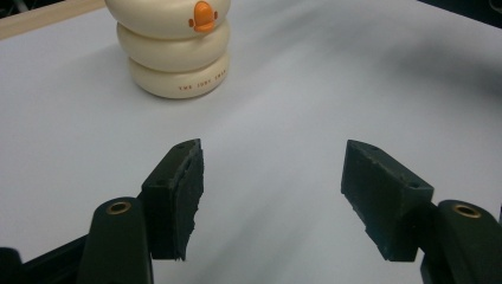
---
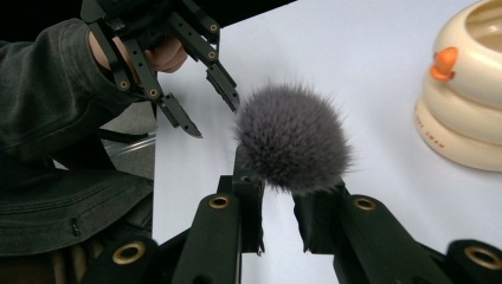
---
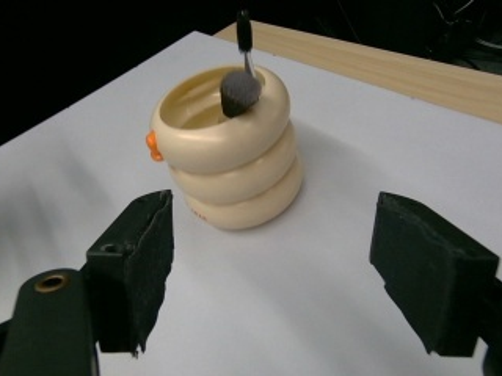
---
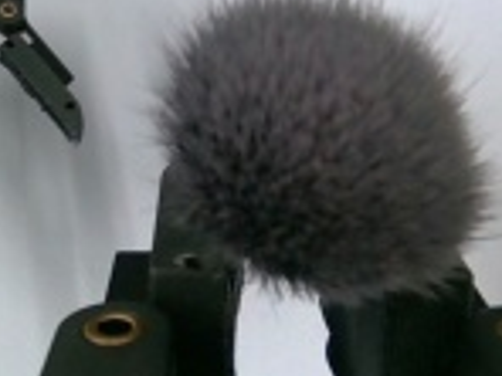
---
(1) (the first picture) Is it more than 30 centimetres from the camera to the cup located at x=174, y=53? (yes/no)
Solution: no
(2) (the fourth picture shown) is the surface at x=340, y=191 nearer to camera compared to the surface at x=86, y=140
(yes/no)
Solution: yes
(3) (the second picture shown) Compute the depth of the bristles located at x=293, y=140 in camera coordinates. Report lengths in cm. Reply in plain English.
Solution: Its depth is about 6.7 centimetres.
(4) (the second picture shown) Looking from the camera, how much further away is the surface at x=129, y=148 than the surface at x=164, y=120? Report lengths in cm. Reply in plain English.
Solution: Close to 91.7 centimetres.
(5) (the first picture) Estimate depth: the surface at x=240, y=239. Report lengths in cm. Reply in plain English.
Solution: 18.4 centimetres or so.
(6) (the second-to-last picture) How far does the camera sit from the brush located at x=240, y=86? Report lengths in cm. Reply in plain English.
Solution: It's about 18.8 centimetres away.
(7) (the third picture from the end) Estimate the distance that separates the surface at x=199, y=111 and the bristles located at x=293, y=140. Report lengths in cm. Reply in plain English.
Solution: About 30.0 centimetres, straight-line.
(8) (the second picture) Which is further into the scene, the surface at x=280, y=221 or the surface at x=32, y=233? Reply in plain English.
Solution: The surface at x=32, y=233.
